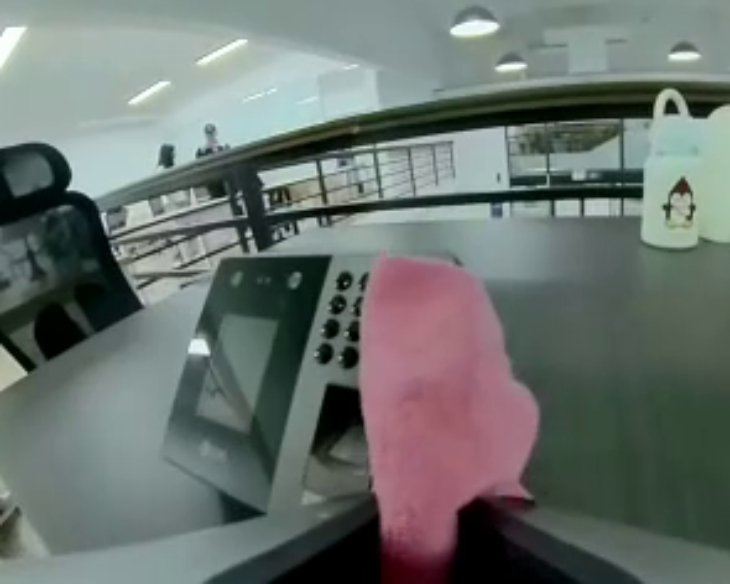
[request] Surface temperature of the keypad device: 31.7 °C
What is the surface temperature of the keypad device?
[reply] The surface temperature of the keypad device is 31.7 °C.
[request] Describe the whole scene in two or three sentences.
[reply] A pink cloth is held up in front of a dark device with a screen and a keypad, which sits on a dark table. A white bottle with a penguin picture stands at the right, next to another pale object, and a black office chair is at the left. Behind the table are a railing and a bright indoor space with ceiling lights and people in the distance.
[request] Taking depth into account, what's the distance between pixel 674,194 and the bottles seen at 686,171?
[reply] About 0.1ft, straight-line.
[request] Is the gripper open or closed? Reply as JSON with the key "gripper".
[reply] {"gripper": "closed"}
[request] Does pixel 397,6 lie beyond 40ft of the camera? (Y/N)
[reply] N.
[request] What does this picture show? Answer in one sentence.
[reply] It shows a gripper's view of a pink cloth in front of a keypad device on a dark table, in a bright room with a railing behind.
